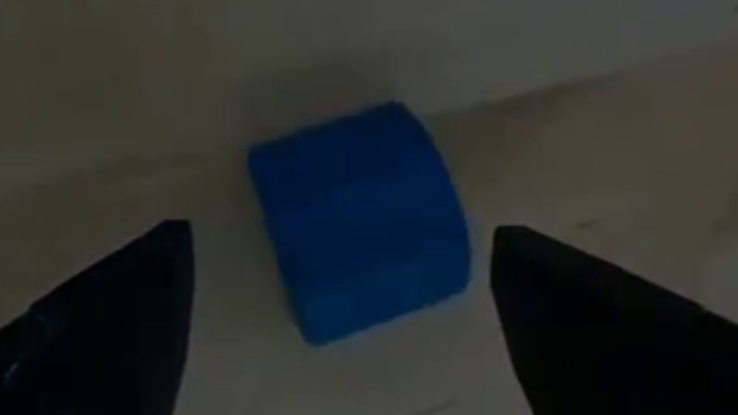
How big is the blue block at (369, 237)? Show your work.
Real size ≈ 3.7 cm
Edge pixels: (332, 123), (396, 316)
Apparent size = √((396 − 332)² + (316 − 123)²) = 203 px
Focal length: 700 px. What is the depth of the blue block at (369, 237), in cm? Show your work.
Depth = focal length × real size ÷ apparent size = 700 × 3.7 ÷ 203 = 12.8 cm
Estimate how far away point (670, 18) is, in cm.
14.5
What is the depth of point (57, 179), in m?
0.124
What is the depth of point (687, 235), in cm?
15.7
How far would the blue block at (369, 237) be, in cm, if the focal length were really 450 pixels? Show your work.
Depth = focal length × real size ÷ apparent size = 450 × 3.7 ÷ 203 = 8.2 cm
